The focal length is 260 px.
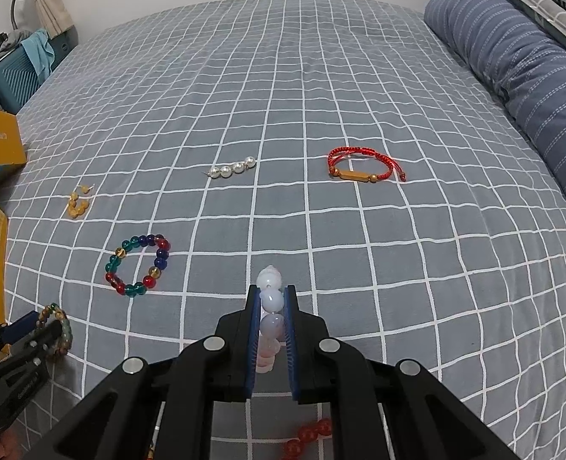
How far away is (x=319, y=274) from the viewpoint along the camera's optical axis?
0.20 m

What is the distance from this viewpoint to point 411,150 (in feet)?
0.92

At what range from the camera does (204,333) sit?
0.17 metres

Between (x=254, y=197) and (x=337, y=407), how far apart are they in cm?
20.7

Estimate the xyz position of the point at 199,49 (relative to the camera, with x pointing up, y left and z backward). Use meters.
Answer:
(0.444, 0.201, -0.506)

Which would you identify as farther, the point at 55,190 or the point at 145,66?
the point at 145,66

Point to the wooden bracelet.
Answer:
(66, 331)

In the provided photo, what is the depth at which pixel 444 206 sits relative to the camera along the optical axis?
0.749 feet

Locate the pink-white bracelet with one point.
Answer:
[271,305]

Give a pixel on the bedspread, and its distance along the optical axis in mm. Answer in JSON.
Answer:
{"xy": [394, 272], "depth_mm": 195}

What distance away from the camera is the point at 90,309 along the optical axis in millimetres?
178

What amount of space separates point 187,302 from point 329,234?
12.6cm

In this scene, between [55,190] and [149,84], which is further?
[149,84]

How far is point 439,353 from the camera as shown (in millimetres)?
159

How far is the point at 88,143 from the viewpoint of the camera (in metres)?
0.32

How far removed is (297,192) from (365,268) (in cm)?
9.4

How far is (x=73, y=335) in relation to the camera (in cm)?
16.6

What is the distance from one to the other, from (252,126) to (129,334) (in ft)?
0.89

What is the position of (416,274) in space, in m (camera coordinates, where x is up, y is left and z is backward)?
(-0.037, -0.110, -0.193)

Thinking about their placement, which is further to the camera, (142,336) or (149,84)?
(149,84)
